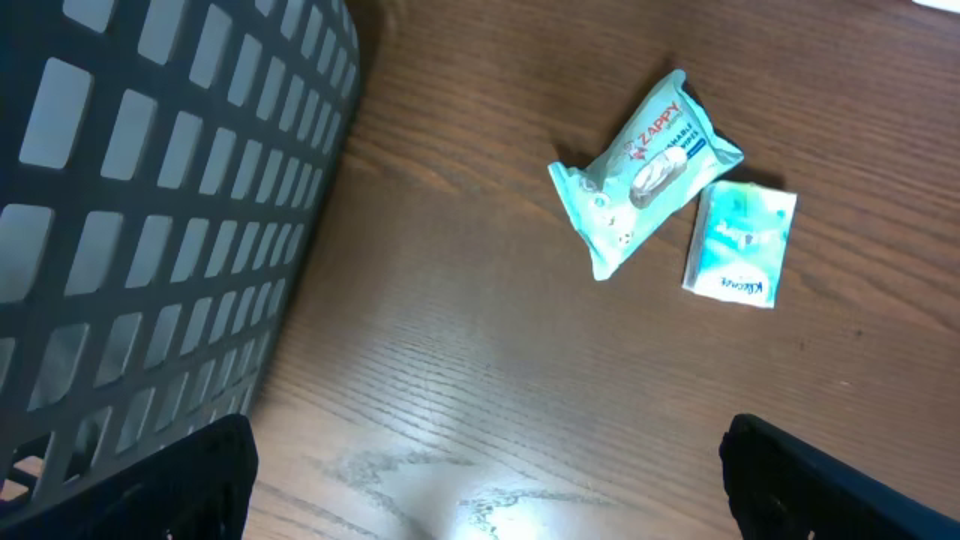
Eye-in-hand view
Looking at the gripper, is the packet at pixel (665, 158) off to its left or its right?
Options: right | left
right
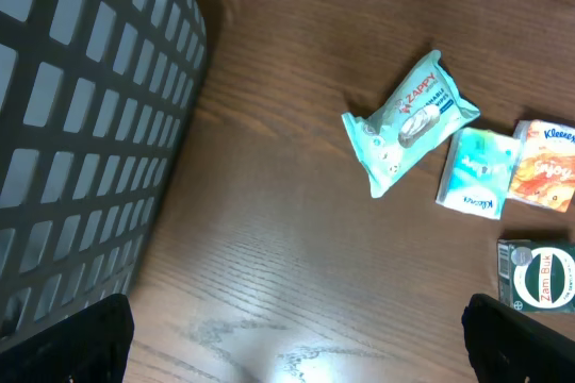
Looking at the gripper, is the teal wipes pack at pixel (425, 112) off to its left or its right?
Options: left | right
right
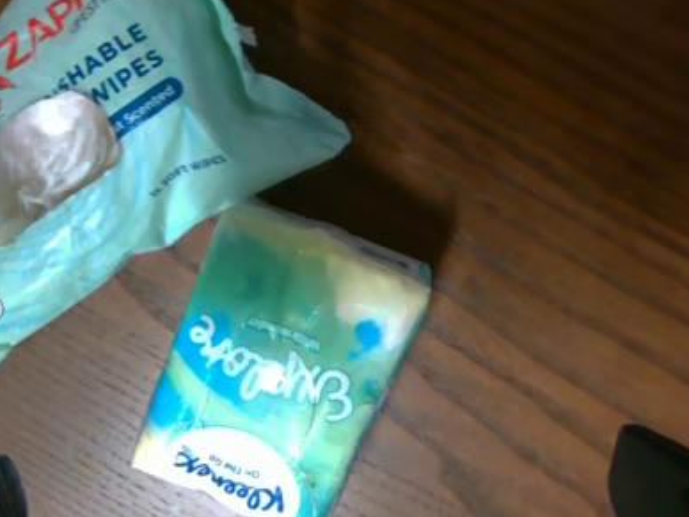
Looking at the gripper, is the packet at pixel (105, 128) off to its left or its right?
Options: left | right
left
